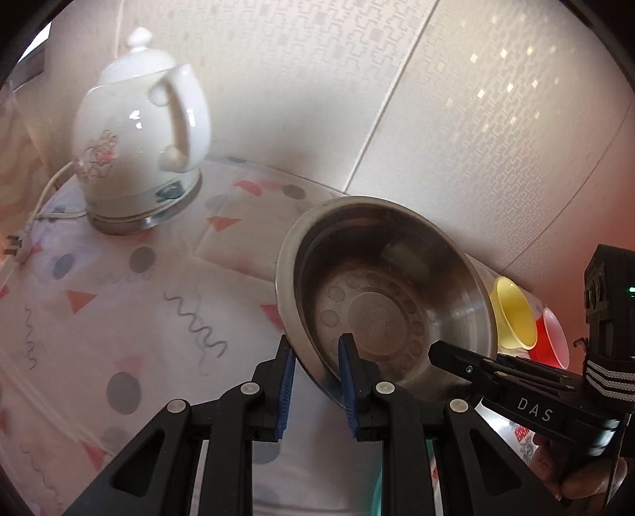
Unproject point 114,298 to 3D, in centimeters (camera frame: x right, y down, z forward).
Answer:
(-17.0, 1.8, 15.4)

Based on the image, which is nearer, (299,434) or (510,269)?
(299,434)

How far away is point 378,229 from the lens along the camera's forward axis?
0.634 feet

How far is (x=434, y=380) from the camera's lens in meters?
0.163

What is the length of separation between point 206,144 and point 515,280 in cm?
63.5

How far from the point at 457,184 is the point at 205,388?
38.6 centimetres

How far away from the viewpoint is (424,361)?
18.2cm

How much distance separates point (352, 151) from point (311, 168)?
2.40 inches

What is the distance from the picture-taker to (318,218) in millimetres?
157

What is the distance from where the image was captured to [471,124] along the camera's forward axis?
0.716 ft

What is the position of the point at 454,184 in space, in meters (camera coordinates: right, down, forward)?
(0.202, -0.136, 0.297)

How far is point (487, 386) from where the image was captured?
0.106m

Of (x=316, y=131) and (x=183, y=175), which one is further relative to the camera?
(x=316, y=131)

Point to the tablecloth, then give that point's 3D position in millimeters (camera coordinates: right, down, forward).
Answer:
(119, 317), at (-158, 32, 148)

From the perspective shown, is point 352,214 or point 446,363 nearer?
point 446,363

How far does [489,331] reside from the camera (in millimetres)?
157

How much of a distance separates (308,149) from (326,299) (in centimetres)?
21.2

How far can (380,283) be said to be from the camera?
0.208 metres
